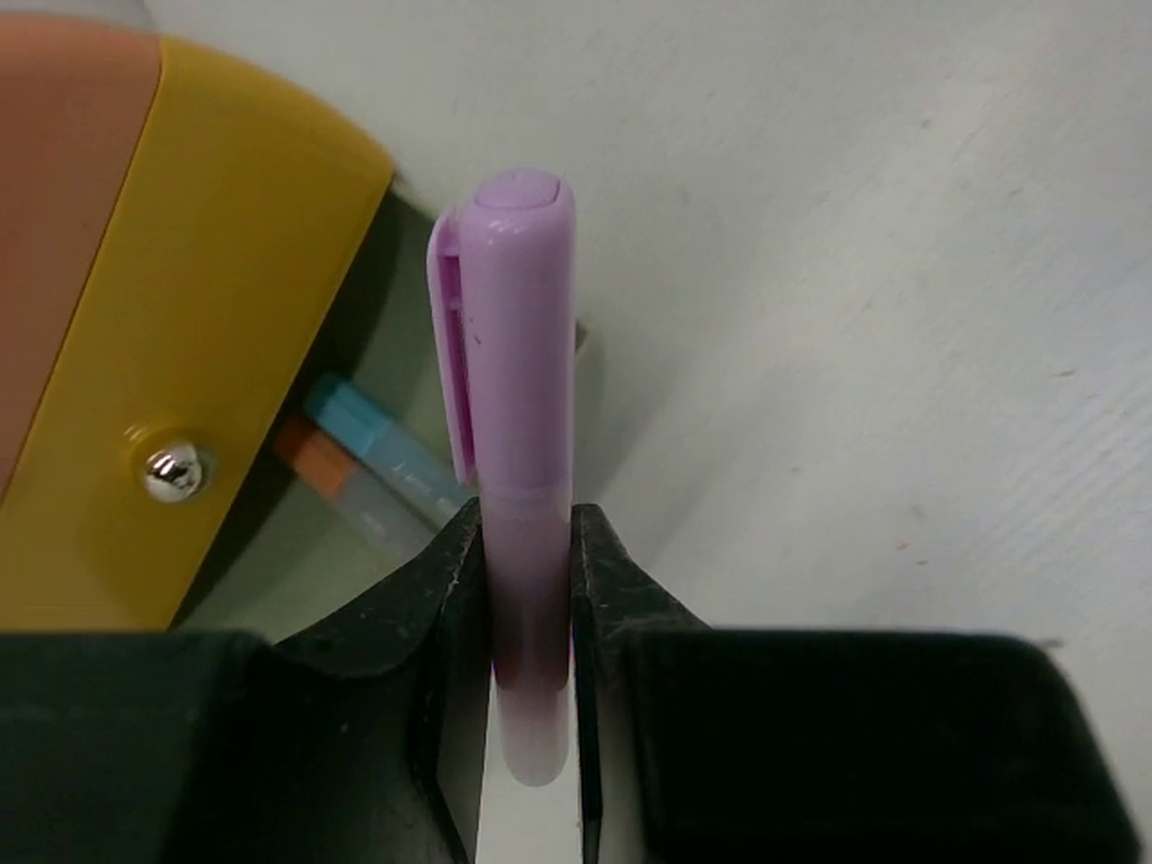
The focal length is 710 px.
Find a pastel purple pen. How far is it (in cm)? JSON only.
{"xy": [501, 247], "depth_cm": 8.2}
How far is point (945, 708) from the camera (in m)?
0.03
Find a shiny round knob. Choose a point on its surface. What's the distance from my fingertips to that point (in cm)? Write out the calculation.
Where the fingertips would meet: at (537, 518), depth: about 14.9 cm
Shiny round knob: at (177, 467), depth: about 21.0 cm
Ahead = object depth - fingertip depth = 21.0 - 14.9 = 6.1 cm
Right of the fingertips: about -11.0 cm
Down from the fingertips: about -0.8 cm
Straight-line distance = sqrt(ahead^2 + right^2 + down^2) = sqrt(6.1^2 + (-11.0)^2 + (-0.8)^2) = 12.6 cm
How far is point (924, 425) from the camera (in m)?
0.25
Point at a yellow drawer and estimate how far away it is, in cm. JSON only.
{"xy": [249, 197], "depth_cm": 18.8}
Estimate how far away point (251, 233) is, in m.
0.20
